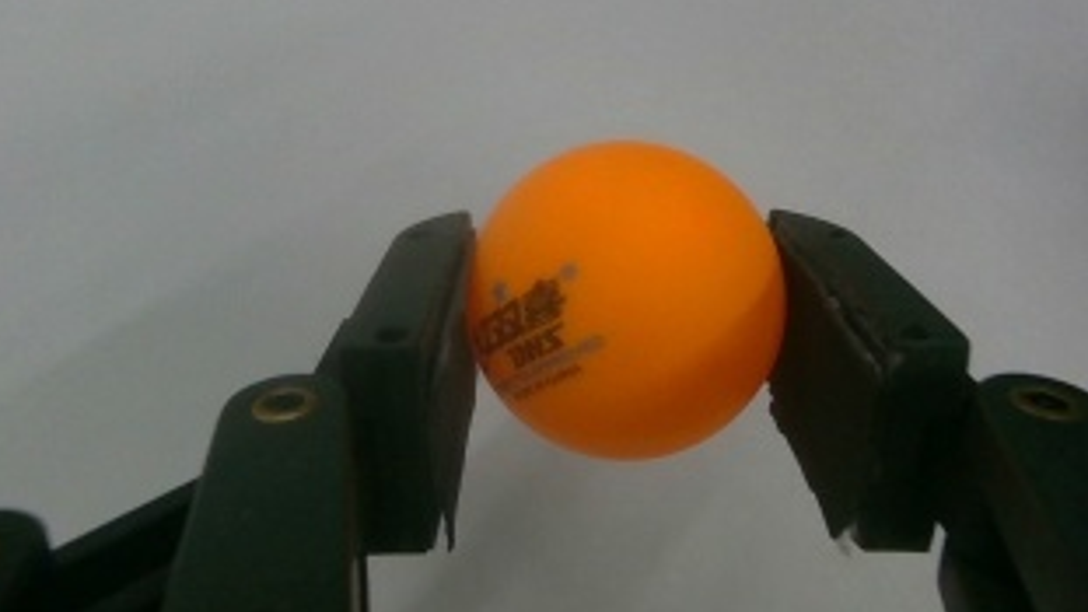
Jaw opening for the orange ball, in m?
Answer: 0.033 meters.
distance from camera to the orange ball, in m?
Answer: 0.069 meters.
